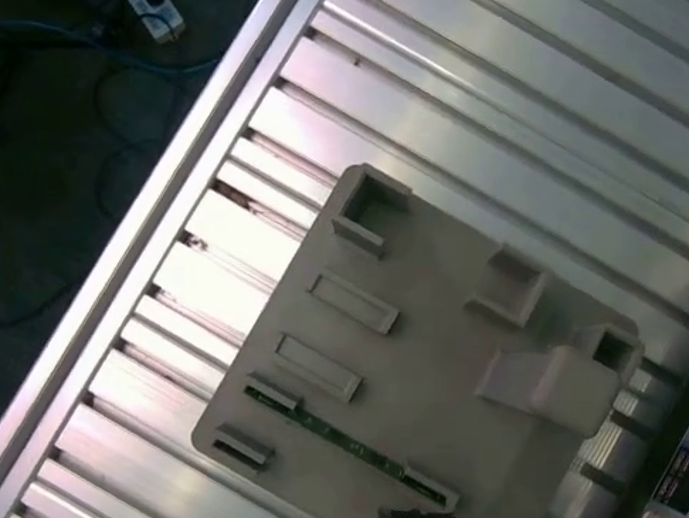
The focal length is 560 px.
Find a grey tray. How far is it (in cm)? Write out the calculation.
Position in the image: (424, 332)
Opposite edges: (269, 299), (566, 472)
Span in the image = √((566 - 269)² + (472 - 299)²) = 344 px
True span ≈ 21.7 cm
Distance from the camera = focal length · true span / span in the image = 560 · 21.7 / 344 = 35.3 cm
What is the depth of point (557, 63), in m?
0.373
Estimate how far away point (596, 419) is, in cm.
21.8
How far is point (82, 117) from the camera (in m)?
1.147
